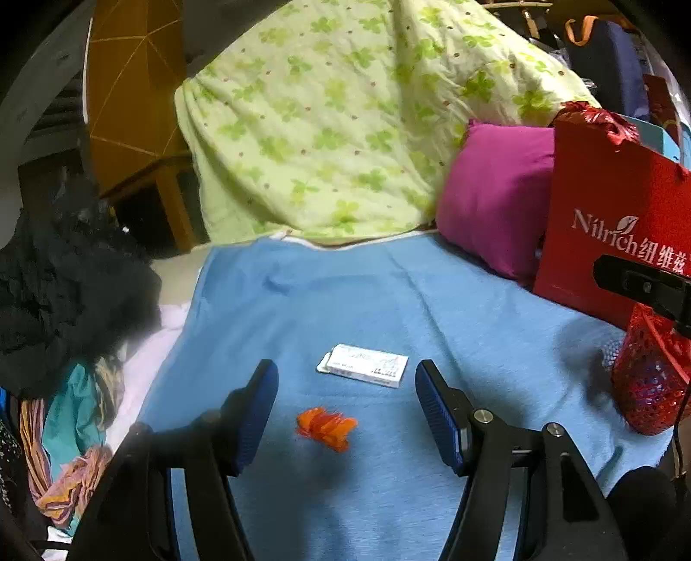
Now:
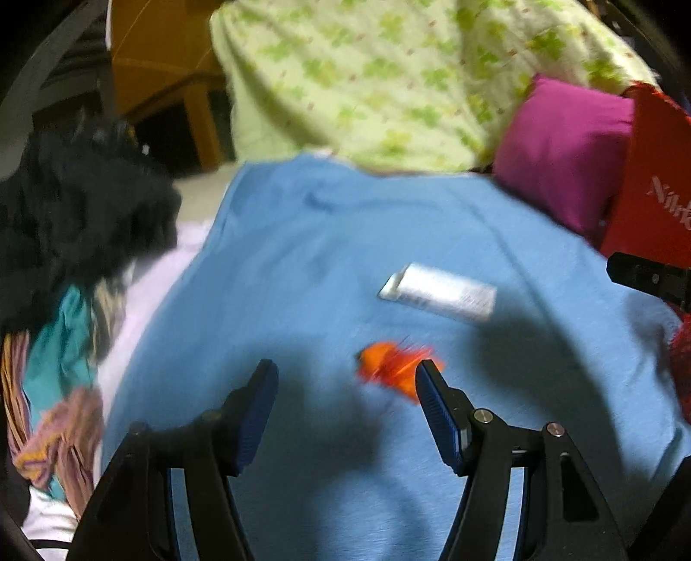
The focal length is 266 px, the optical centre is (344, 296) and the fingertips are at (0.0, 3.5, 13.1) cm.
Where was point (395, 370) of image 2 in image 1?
[321, 430]
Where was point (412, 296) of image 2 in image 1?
[339, 370]
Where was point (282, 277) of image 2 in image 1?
[246, 357]
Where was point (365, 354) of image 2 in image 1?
[301, 419]
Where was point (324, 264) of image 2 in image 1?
[277, 347]
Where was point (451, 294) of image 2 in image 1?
[367, 367]
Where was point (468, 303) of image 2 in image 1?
[379, 374]
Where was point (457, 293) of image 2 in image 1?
[371, 366]
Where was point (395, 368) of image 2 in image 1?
[321, 429]
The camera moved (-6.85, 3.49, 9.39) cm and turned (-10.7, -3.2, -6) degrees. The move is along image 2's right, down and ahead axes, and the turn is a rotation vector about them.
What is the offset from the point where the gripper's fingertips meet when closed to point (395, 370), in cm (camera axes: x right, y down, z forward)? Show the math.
Match in image 1: (321, 430)
Lens distortion: too large to triangulate
Depth by eye ≈ 21.3 cm
Right of the camera ≈ 4.2 cm
Down from the camera ≈ 6.2 cm
From the fingertips = (right, down, depth) − fingertips = (4.2, 6.2, 21.3) − (0.0, 3.5, 13.1) = (4.2, 2.7, 8.2) cm
Between the fingers? no
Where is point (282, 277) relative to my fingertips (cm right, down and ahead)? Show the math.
Match in image 1: (246, 357)
Lens distortion: too large to triangulate
Depth by eye ≈ 36.3 cm
Right of the camera ≈ -8.8 cm
Down from the camera ≈ -2.7 cm
From the fingertips = (right, down, depth) − fingertips = (-8.8, -2.7, 36.3) − (0.0, 3.5, 13.1) = (-8.8, -6.2, 23.2) cm
Between the fingers? no
